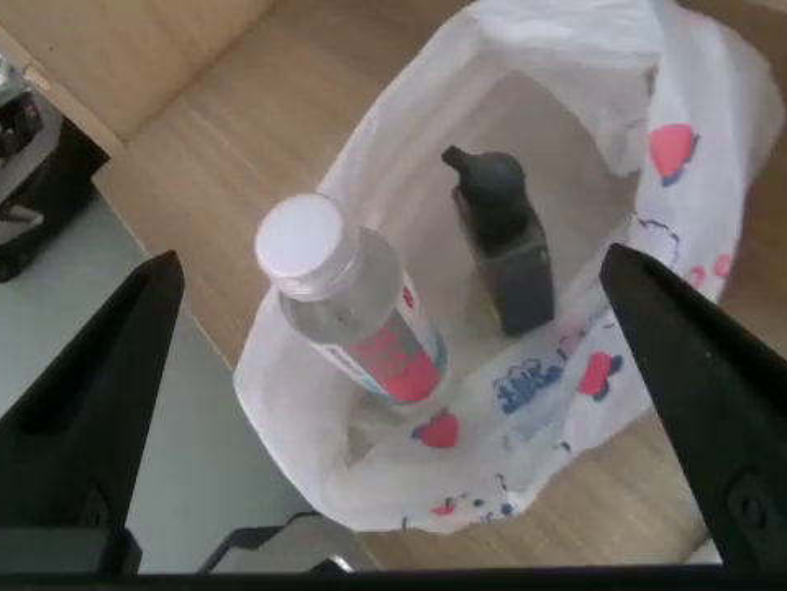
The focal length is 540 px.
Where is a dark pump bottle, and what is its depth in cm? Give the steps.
Location: (497, 214)
Endpoints: (471, 245), (538, 222)
Size in pixels = √((538 - 471)² + (245 - 222)²) = 71 px
Physical size ≈ 3.5 cm
Depth = focal length · physical size / size in pixels = 540 · 3.5 / 71 = 26.6 cm
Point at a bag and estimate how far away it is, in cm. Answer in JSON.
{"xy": [614, 89], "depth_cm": 32.1}
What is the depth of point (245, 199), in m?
0.491
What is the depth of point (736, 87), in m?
0.250
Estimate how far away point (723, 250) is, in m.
0.256
